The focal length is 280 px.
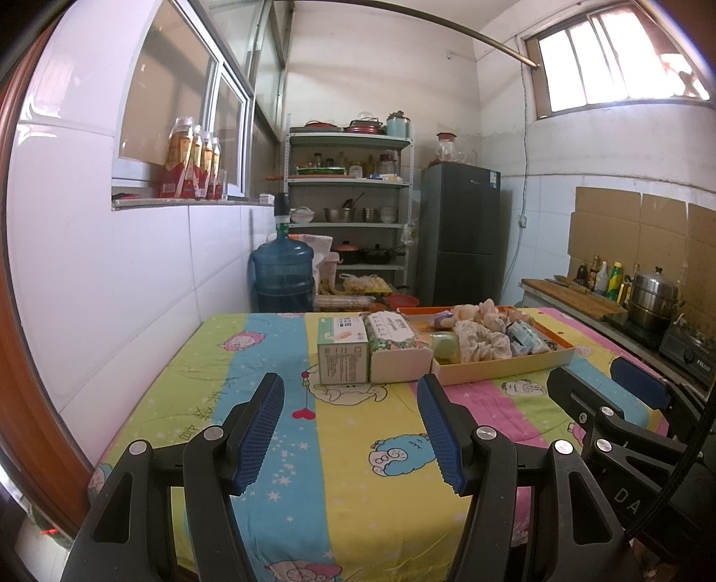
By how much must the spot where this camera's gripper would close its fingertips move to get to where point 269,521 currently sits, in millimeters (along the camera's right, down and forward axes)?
(-70, 146, 41)

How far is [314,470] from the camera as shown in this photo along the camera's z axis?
0.234 meters

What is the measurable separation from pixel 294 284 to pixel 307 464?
978 millimetres

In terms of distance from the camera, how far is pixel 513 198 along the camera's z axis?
2.012 m

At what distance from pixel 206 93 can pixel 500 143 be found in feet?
8.190

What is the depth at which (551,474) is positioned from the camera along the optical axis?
0.171ft

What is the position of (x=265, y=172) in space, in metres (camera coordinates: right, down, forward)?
(-0.687, -1.054, 1.912)

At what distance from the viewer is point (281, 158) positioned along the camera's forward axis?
7.077 ft

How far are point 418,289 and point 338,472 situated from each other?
7.778ft

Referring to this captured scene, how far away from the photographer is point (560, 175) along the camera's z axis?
1.420m

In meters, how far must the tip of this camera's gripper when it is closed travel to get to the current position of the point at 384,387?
0.254

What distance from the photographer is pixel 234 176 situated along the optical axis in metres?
1.142

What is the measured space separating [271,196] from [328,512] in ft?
5.747

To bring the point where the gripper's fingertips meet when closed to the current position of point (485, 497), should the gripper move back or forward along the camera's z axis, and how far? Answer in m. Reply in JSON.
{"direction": "back", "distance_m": 0.082}

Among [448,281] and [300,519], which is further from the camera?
[448,281]

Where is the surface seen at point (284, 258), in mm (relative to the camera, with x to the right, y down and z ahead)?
(-286, -199, 1117)

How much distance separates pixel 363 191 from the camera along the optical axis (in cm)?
234.1

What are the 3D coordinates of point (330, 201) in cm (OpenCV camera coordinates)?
(-19.7, -93.1, 233.4)

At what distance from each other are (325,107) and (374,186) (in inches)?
36.08

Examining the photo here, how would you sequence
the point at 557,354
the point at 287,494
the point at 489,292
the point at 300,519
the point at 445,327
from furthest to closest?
the point at 489,292
the point at 445,327
the point at 557,354
the point at 287,494
the point at 300,519

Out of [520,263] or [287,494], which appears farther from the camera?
[520,263]

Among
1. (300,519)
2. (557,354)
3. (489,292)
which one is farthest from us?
(489,292)

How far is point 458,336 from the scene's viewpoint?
0.413m

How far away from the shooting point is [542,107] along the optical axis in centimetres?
139.8

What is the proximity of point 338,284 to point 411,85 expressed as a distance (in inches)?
85.35

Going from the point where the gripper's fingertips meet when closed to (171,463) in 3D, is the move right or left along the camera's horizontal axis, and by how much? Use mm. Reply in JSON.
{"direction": "left", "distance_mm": 53}

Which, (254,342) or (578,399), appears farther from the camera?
(254,342)
